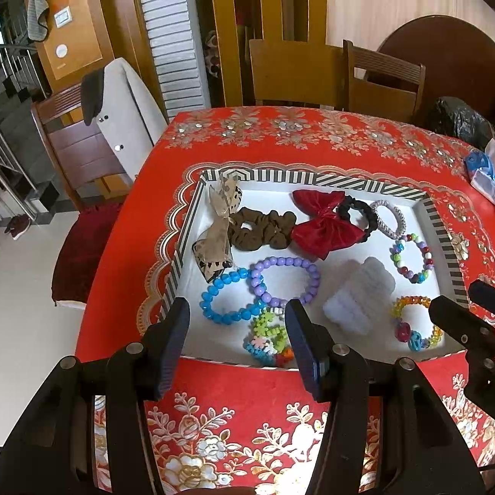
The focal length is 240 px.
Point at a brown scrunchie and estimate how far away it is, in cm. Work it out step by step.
Location: (272, 229)
Opposite edges: (228, 227), (290, 233)
Size in pixels = √((290 - 228)² + (233 - 227)²) = 62 px
Real size ≈ 6.7 cm
Distance = focal length · real size / size in pixels = 240 · 6.7 / 62 = 25.9 cm
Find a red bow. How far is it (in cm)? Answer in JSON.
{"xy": [324, 234], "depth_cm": 24.2}
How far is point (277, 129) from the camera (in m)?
0.411
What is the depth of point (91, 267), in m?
0.648
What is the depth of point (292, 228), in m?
0.246
